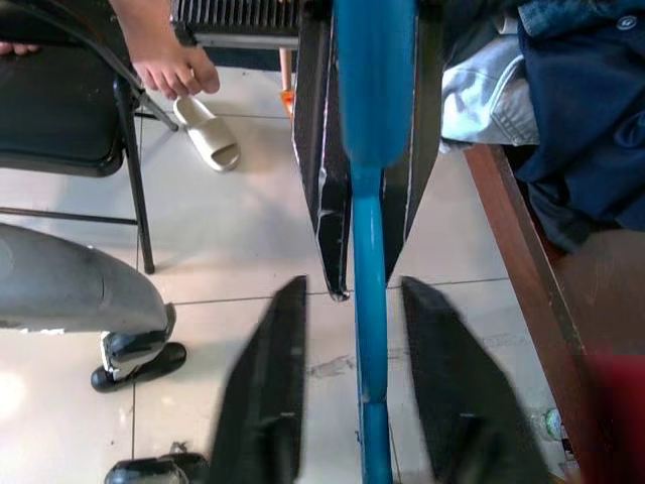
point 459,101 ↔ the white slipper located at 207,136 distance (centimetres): 83
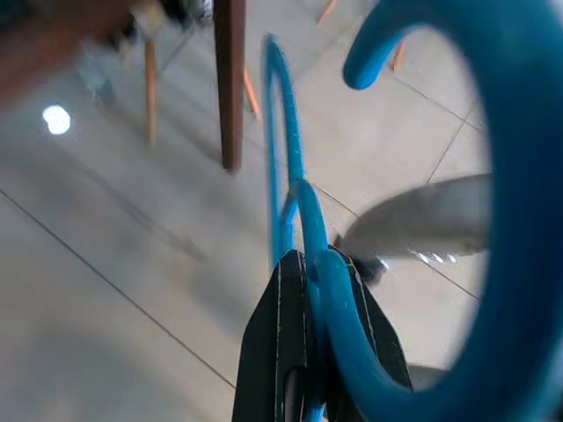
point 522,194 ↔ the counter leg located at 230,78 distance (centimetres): 71
